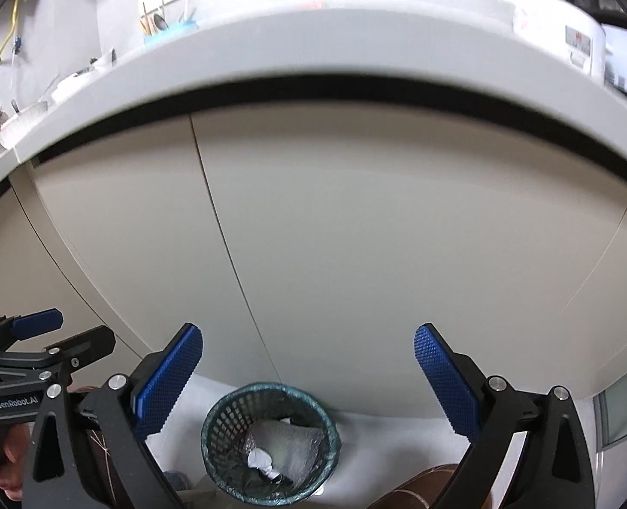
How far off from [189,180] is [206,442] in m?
0.516

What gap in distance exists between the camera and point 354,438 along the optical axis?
1.952 ft

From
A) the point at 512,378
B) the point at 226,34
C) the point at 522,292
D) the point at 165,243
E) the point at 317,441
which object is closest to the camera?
the point at 226,34

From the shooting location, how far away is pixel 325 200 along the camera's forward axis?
0.614 feet

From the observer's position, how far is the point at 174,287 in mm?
332

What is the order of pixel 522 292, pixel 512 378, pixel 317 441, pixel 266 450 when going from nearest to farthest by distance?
1. pixel 522 292
2. pixel 512 378
3. pixel 317 441
4. pixel 266 450

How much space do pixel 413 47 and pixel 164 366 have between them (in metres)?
0.171

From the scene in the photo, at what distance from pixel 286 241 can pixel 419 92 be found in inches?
6.12

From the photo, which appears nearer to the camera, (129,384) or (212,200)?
(129,384)

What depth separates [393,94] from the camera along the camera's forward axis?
4.90 inches

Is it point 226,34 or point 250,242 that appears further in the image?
point 250,242

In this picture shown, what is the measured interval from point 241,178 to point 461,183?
6.18 inches

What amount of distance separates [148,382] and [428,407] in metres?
0.588

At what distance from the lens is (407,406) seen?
49.0cm

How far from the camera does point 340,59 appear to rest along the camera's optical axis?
10.5 cm

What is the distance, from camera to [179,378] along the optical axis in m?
0.083

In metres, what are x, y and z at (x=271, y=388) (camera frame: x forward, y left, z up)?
(0.510, 0.089, -0.287)

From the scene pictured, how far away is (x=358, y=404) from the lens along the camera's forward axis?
52.4 centimetres

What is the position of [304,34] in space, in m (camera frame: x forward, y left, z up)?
(0.098, 0.004, 0.110)

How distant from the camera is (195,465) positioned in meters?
0.548

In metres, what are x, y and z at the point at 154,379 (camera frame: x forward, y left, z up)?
(0.066, 0.051, -0.040)

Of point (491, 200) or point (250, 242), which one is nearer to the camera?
point (491, 200)
